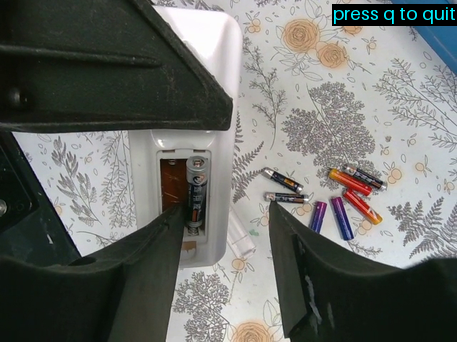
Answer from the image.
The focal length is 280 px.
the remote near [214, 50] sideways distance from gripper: 0.4 cm left
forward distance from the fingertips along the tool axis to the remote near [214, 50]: 2.4 cm
